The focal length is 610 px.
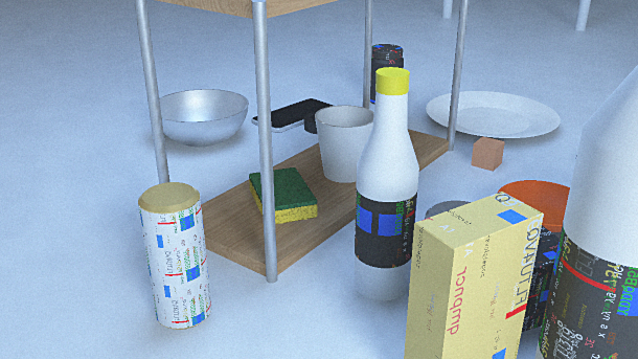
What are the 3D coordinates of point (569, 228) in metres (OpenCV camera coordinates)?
(0.182, 0.036, 0.436)

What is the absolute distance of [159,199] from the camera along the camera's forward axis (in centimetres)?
53.6

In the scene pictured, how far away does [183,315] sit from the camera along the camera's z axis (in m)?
0.574

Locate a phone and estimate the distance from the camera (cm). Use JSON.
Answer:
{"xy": [293, 114], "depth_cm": 106.7}

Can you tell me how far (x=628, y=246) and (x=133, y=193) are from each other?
627 millimetres

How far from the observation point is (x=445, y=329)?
436 mm

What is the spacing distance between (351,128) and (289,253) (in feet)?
0.632

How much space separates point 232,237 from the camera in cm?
70.0

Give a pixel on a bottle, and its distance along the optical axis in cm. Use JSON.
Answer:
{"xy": [386, 194], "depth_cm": 56.5}

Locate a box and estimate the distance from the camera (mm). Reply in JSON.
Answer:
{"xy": [468, 301], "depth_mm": 438}

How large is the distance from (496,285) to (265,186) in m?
0.247

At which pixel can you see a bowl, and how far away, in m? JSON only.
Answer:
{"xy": [202, 110], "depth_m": 1.036}

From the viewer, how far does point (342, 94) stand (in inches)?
46.71

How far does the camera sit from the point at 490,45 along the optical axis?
1525 mm

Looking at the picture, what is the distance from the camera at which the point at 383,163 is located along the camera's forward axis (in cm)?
55.7

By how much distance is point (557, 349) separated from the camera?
468mm

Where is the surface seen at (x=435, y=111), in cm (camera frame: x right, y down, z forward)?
(20.5, -12.0, 106.6)
